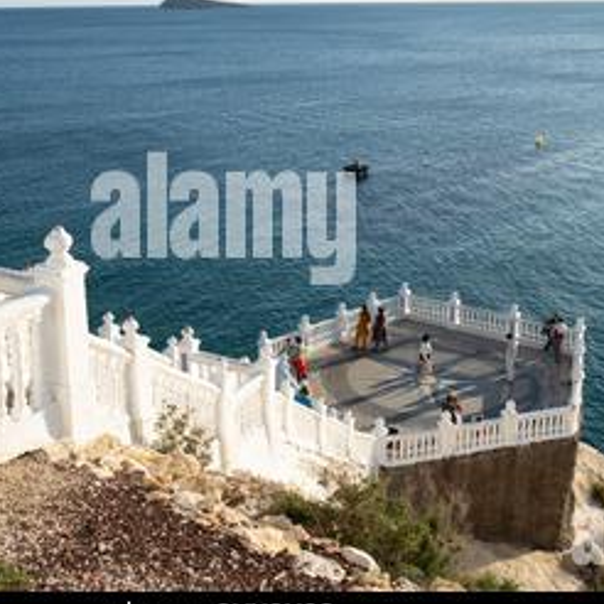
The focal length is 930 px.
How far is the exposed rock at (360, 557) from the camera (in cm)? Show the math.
Opposite edges: (340, 549), (380, 569)
Real span: about 42.6 cm
Apparent span = sqrt((380 - 340)^2 + (569 - 549)^2) = 45 px
Depth = focal length * real span / apparent span = 930 * 42.6 / 45 = 880.4 cm
